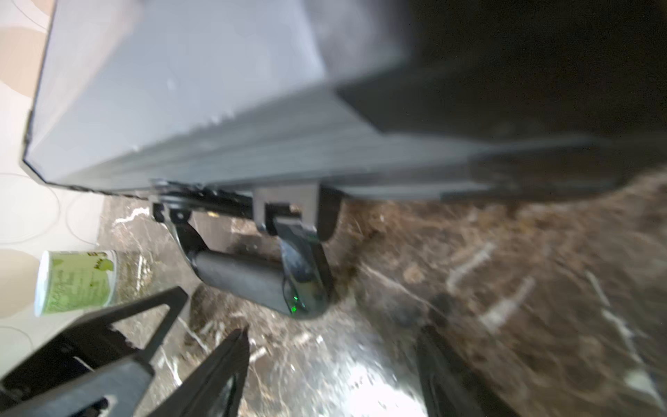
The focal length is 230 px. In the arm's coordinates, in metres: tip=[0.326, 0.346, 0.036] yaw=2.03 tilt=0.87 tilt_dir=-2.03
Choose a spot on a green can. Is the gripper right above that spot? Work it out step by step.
Green can: at (77, 277)
Where the gripper would land: (361, 326)
Offset right in the image ~ -0.383 m
Offset up in the image ~ 0.003 m
Image right, in the arm's axes = (cos(yaw), sin(yaw)) = (cos(2.03), sin(2.03)) = (-0.443, 0.896)
Image up, in the arm's axes = (-sin(yaw), cos(yaw)) = (-0.896, -0.443)
Move = offset right * image right + offset up * image up = -0.383 * (-0.443, 0.896) + 0.003 * (-0.896, -0.443) = (0.167, -0.344) m
Goal = tip + move = (0.326, 0.346) + (0.167, -0.344) = (0.493, 0.002) m
Distance to move = sqrt(0.167**2 + (-0.344)**2) = 0.382 m
Lined up (within 0.02 m)? 0.382 >= 0.02, so no
